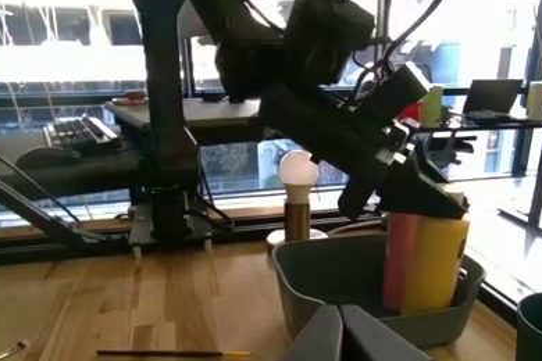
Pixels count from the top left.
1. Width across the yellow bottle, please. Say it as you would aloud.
Eight centimetres.
